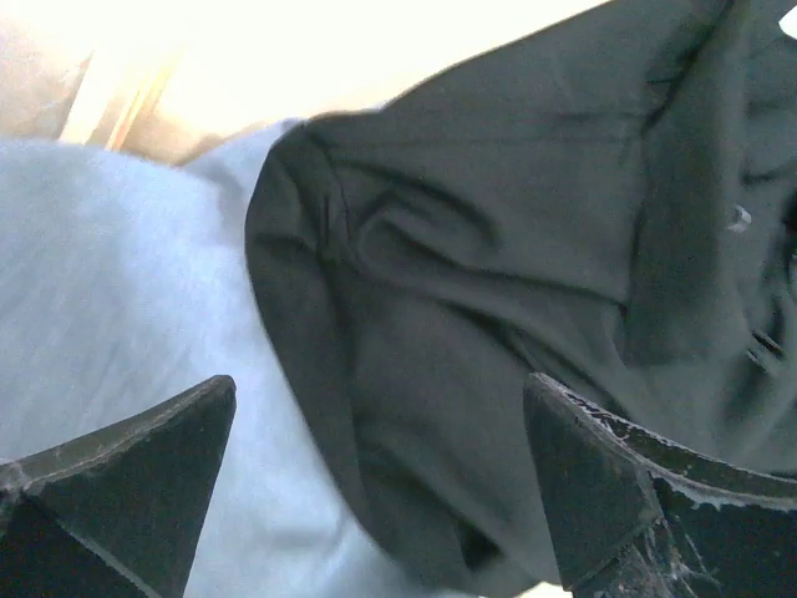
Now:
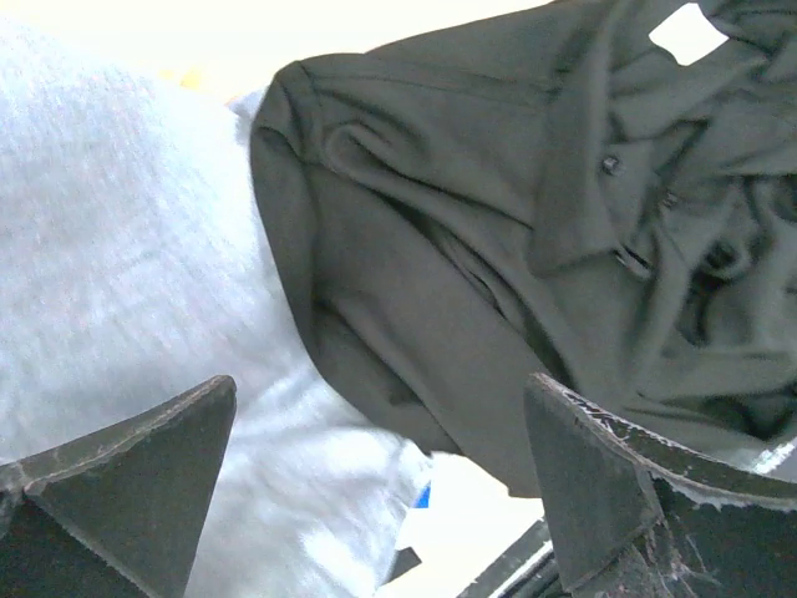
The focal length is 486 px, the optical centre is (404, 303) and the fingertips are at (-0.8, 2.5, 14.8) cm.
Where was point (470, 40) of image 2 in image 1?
[533, 61]
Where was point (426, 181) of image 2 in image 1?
[492, 270]
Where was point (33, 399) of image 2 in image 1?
out of view
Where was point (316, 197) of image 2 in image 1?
[345, 308]
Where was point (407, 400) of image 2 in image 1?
[486, 556]
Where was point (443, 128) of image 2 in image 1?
[508, 194]
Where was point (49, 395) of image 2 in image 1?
out of view
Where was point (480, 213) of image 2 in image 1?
[563, 304]
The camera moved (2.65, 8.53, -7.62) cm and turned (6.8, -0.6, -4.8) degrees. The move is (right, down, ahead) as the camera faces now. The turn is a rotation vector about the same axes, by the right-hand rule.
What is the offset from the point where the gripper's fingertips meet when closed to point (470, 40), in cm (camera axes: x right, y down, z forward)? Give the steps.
Match in image 1: (533, 61)
Lens distortion: small
Corrected for the turn = (533, 61) rotated by (-6.8, 0.6, 4.8) degrees = (549, 140)
Shift in y = 140 - 40 = 100 px
Pixels from centre = 140 - 303 = -163 px
Depth = (focal length · move down - pixels from centre · move ahead) / shift = (486 · 8.53 - (-163) · (-7.62)) / 100 = (4145.58 - 1242.06) / 100 = 2903.52 / 100 = 29.0 cm
Right of the camera ≈ 4.0 cm
Down from the camera ≈ -15.8 cm
From the fingertips = (right, down, depth) - fingertips = (4.0, -15.8, 29.0) - (-0.8, 2.5, 14.8) = (4.8, -18.3, 14.2) cm
Would the fingertips close on that exact spot? no
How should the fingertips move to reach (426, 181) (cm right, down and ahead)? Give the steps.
Match in image 1: (492, 270)
Lens distortion: small
Corrected for the turn = (492, 270) rotated by (-6.8, 0.6, 4.8) degrees = (497, 335)
Shift in y = 335 - 181 = 154 px
Pixels from centre = 335 - 303 = 32 px
Depth = (focal length · move down - pixels from centre · move ahead) / shift = (486 · 8.53 - 32 · (-7.62)) / 154 = (4145.58 - (-243.84)) / 154 = 4389.42 / 154 = 28.5 cm
Right of the camera = (x - centre x) · depth / focal length = (426 - 404) · 28.5 / 486 = 1.3 cm
Down from the camera = (y - centre y) · depth / focal length = (181 - 303) · 28.5 / 486 = -7.2 cm
From the fingertips = (right, down, depth) - fingertips = (1.3, -7.2, 28.5) - (-0.8, 2.5, 14.8) = (2.1, -9.7, 13.7) cm
Would the fingertips close on that exact spot? no
